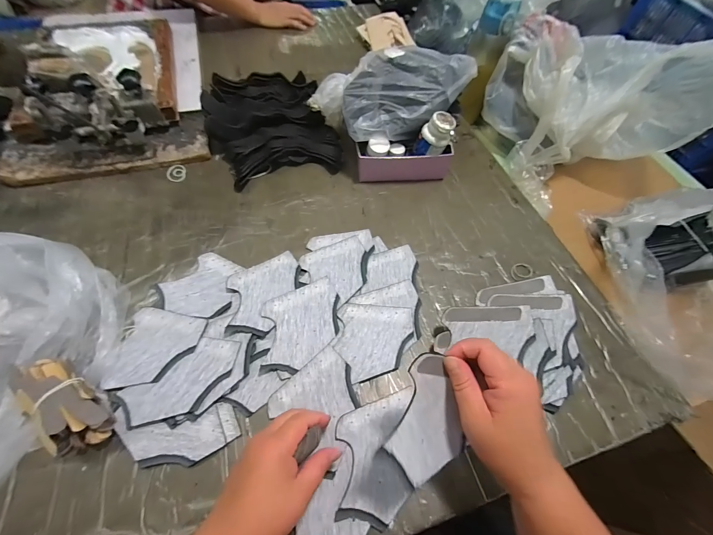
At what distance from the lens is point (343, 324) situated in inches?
16.84

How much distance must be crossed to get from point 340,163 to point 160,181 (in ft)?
1.08

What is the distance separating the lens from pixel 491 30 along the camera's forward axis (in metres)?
0.57

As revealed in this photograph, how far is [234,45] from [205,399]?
2.875 feet

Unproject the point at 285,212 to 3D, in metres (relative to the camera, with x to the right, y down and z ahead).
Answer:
(-0.124, -0.095, 0.535)

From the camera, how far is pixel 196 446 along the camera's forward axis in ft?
1.14

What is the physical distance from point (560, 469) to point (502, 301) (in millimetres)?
198

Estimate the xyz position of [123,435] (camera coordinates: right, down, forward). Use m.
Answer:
(-0.263, 0.190, 0.348)

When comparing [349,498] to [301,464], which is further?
[349,498]

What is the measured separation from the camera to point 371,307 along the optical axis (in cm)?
44.4

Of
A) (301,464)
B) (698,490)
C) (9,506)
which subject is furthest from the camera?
(698,490)

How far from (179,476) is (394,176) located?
54.0cm

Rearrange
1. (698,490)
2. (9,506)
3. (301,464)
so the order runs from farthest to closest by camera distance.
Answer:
(698,490) > (9,506) > (301,464)

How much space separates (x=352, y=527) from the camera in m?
0.31

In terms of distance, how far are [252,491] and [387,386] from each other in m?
0.19

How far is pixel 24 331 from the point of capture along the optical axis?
36.5 centimetres

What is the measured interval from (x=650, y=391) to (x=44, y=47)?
101.8 centimetres

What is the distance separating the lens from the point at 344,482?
1.096 feet

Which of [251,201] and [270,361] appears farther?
[251,201]

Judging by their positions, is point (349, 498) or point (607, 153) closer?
point (349, 498)

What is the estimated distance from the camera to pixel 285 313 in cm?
43.0

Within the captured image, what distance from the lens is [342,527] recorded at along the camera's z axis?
1.027ft

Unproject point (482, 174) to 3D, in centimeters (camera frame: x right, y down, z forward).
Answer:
(24.2, -17.9, 59.1)
